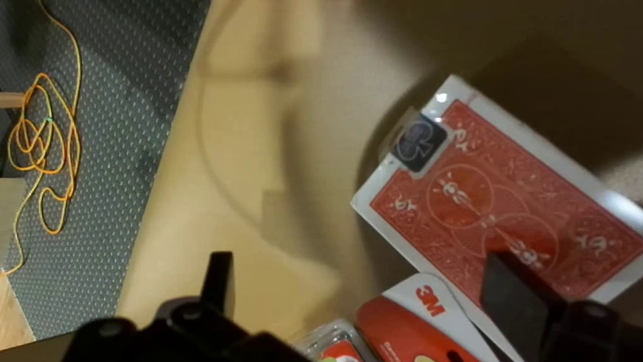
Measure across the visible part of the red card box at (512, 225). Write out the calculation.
Actual size: about 6.1 cm
Edge pixels: (464, 295), (564, 154)
Size in the image = sqrt((564 - 464)^2 + (295 - 154)^2) = 173 px
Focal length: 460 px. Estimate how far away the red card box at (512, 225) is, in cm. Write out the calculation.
Distance = focal length * actual size / size in the image = 460 * 6.1 / 173 = 16.2 cm
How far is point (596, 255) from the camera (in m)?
0.15
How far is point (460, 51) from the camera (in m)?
0.21
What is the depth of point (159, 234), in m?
0.37
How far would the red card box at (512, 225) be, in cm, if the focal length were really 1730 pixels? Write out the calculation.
Distance = focal length * actual size / size in the image = 1730 * 6.1 / 173 = 61.0 cm
